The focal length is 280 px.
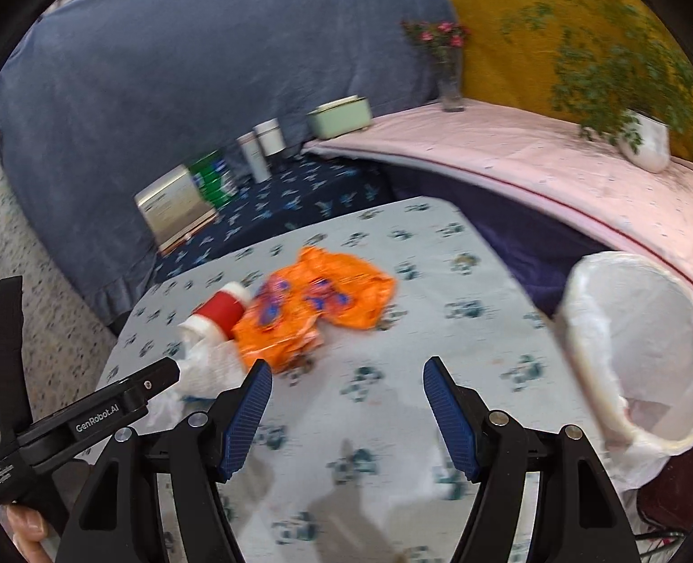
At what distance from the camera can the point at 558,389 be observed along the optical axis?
163mm

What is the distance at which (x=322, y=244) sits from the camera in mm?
418

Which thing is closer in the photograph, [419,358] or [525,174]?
[419,358]

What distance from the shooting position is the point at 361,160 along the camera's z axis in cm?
78.5

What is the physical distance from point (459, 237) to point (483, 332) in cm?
15.7

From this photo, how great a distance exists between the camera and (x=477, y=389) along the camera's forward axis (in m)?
0.192

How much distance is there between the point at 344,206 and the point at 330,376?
61.2 cm

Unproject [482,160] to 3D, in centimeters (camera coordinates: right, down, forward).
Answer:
(23.5, -21.3, 41.1)

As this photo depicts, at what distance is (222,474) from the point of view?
5.7 cm

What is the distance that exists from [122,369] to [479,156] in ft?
2.384

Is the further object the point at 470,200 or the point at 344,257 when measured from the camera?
the point at 470,200

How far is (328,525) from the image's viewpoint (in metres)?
0.142

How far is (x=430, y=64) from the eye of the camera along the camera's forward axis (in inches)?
34.20

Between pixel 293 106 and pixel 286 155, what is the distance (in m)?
0.196

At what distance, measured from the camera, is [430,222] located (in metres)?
0.387

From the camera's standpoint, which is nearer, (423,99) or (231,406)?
(231,406)

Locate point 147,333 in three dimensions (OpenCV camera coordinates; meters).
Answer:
(-0.351, 0.087, 0.395)

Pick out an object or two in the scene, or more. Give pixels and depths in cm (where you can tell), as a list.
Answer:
- flower vase [448,77]: 81.5 cm
- wrapper [315,307]
- pink-covered ledge [524,163]: 36.9 cm
- potted plant [646,141]
- white-lined trash bin [633,350]
